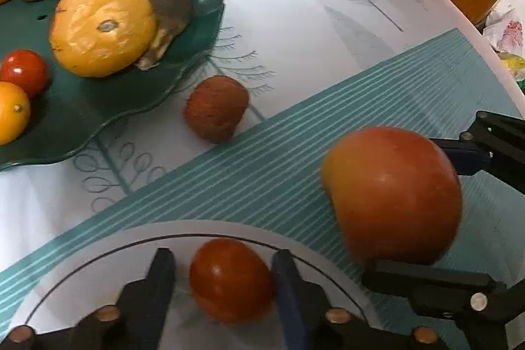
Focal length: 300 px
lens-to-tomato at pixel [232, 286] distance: 4 inches.
